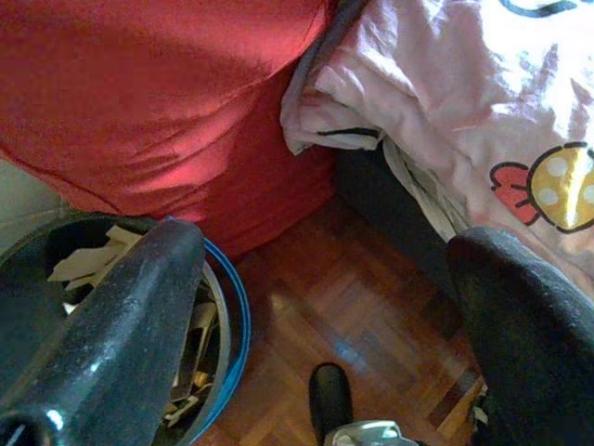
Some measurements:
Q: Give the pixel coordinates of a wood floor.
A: 343,316
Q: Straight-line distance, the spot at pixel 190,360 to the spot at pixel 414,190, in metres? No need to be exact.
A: About 0.35 metres
